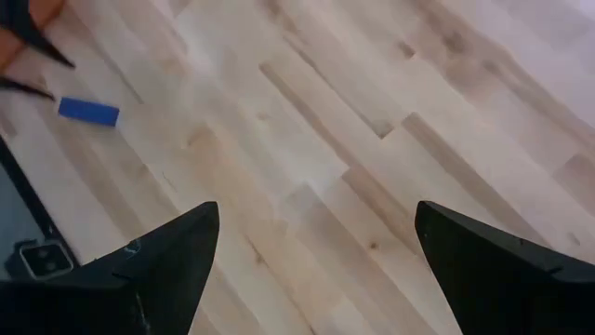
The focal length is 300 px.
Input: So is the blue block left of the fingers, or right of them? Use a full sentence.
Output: Relative to my fingers, the blue block is on my left.
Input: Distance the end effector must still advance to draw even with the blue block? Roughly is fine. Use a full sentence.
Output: Projected onto the approach axis, the distance from the fingertips to the blue block comes to 28 cm.
